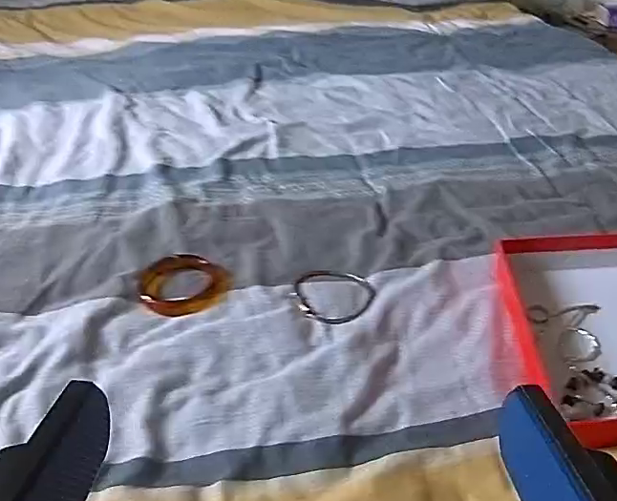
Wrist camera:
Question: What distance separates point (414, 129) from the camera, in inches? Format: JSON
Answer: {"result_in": 32.0}

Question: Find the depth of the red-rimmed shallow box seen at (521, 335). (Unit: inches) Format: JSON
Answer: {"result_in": 16.9}

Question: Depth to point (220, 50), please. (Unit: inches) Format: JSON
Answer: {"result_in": 46.7}

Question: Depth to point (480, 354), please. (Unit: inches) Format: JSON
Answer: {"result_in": 17.5}

